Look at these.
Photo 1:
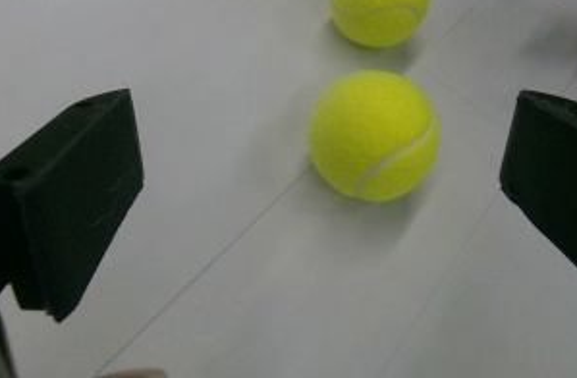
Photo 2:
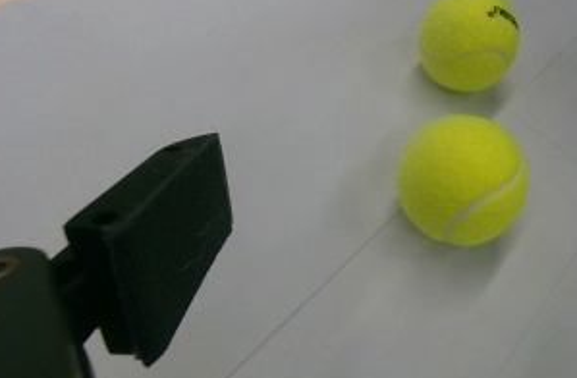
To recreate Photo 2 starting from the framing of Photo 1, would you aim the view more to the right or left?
Left.
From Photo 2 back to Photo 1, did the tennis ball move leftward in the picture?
Yes.
